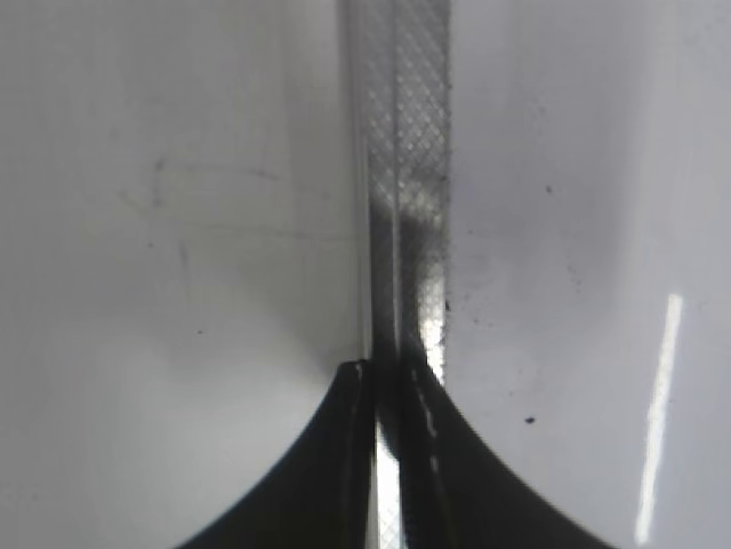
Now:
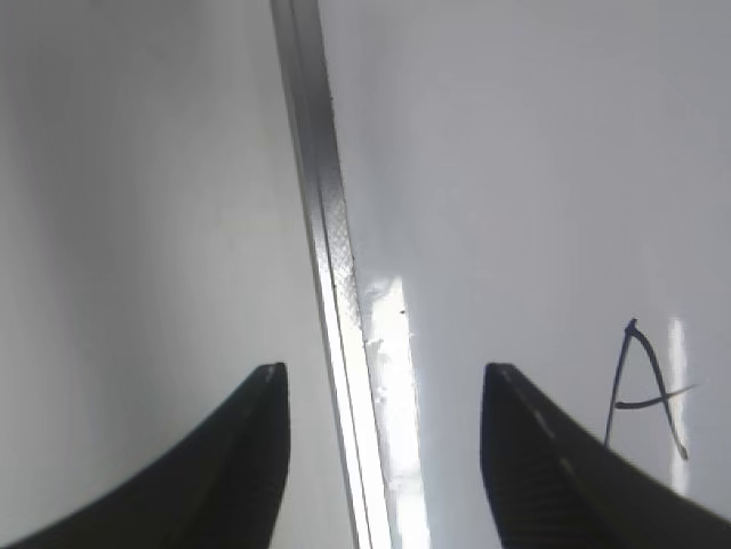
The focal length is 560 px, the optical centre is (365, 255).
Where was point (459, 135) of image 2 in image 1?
[723, 39]
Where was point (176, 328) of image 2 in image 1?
[84, 402]
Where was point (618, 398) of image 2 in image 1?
out of view
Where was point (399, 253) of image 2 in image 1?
[554, 278]
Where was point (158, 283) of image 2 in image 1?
[44, 308]
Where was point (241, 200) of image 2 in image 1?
[239, 142]
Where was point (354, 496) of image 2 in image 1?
out of view
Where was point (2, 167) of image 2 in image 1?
out of view
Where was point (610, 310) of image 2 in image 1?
out of view
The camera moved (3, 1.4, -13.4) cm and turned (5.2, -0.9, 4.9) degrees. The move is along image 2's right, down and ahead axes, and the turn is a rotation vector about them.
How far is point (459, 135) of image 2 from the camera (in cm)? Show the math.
In image 1: (723, 39)
Lens distortion: small
Corrected for the turn = (723, 39) rotated by (-5.2, 0.9, -4.9) degrees = (706, 65)
Parallax in x = 706 - 459 = 247 px
Pixels from centre = 706 - 365 = 341 px
Depth = (focal length * move right - pixels from centre * move ahead) / parallax = (560 * 3 - 341 * (-13.4)) / 247 = (1680 - (-4569.4)) / 247 = 6249.4 / 247 = 25.3 cm
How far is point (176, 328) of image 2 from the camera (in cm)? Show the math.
In image 1: (84, 402)
Lens distortion: small
Corrected for the turn = (84, 402) rotated by (-5.2, 0.9, -4.9) degrees = (103, 480)
Parallax in y = 480 - 328 = 152 px
Pixels from centre = 480 - 255 = 225 px
Depth = (focal length * move down - pixels from centre * move ahead) / parallax = (560 * 1.4 - 225 * (-13.4)) / 152 = (784 - (-3015)) / 152 = 3799 / 152 = 25.0 cm
